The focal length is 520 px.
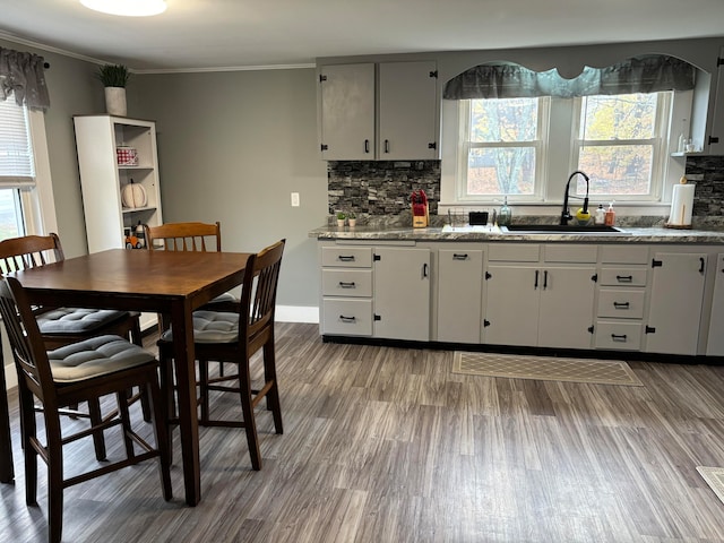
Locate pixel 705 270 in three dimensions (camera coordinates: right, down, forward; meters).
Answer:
(2.23, 0.00, 3.35)

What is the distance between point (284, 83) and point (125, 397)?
114 inches

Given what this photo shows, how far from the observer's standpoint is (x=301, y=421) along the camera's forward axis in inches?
108

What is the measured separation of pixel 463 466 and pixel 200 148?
3392 mm

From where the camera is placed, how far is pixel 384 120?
3801mm

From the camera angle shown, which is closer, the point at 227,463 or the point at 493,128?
the point at 227,463

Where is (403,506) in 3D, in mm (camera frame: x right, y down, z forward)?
(164, 933, 2049)

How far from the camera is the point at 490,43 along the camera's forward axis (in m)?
3.44

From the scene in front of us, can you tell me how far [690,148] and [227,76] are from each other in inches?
139

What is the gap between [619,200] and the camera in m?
3.92

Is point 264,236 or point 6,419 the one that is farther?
point 264,236

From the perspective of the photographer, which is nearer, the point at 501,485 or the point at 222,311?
the point at 501,485

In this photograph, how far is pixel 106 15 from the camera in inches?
109

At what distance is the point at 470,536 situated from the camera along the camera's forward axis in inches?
73.8

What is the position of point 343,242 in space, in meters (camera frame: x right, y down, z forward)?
(-0.14, -0.21, 3.77)

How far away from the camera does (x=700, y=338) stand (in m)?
3.44

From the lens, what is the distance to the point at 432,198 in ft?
13.6

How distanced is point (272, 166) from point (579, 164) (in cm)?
245

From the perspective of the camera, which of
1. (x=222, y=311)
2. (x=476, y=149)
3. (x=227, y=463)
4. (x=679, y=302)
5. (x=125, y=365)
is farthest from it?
(x=476, y=149)

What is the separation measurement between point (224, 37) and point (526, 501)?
311 cm

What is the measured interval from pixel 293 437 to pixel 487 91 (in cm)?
286

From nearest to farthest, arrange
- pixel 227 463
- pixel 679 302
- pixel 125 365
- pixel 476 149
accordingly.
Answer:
pixel 125 365 → pixel 227 463 → pixel 679 302 → pixel 476 149

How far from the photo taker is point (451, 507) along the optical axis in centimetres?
204
